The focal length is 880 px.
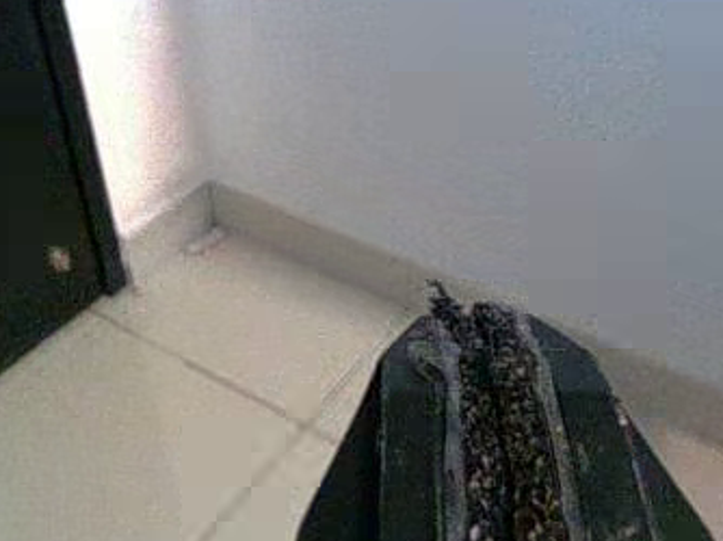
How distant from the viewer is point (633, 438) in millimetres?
84

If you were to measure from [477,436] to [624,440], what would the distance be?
14mm

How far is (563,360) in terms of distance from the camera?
90 mm

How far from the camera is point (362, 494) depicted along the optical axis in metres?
0.073

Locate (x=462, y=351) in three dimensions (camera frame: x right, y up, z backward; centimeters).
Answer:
(1.0, -0.8, -8.9)

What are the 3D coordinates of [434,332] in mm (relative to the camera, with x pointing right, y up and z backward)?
(8, -6, -92)

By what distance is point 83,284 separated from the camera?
3.851ft

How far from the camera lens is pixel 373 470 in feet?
0.247

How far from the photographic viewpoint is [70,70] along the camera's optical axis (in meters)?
1.030

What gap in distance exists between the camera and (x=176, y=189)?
1259mm

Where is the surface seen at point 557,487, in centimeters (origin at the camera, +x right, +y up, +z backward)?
(1.7, -1.8, -7.4)

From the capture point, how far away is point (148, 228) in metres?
1.227

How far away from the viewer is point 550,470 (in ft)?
0.247
